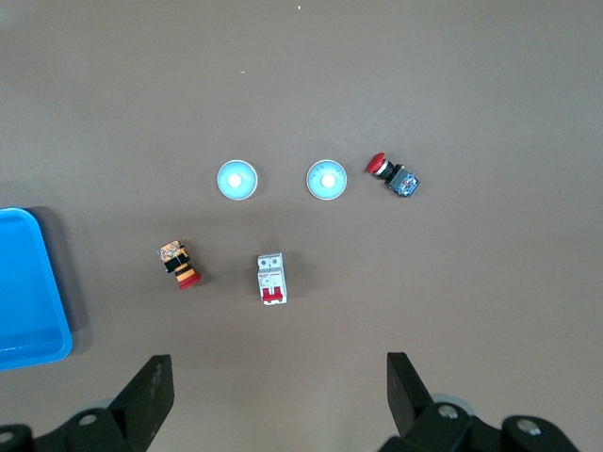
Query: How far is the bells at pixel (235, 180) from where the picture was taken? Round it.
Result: 22 in
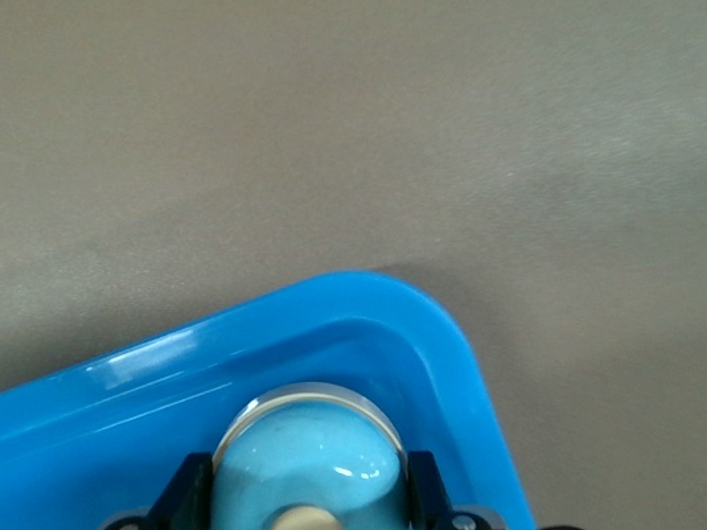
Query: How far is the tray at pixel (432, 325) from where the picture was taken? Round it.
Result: 6 in
